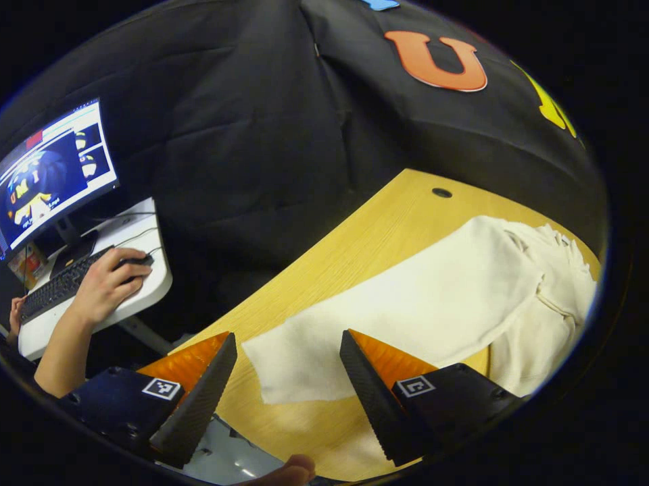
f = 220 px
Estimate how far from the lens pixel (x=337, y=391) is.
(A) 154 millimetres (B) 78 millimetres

A

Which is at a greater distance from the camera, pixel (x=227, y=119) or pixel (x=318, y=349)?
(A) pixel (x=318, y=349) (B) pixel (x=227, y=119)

B

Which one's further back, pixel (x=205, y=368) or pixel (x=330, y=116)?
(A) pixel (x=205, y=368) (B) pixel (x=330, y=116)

B

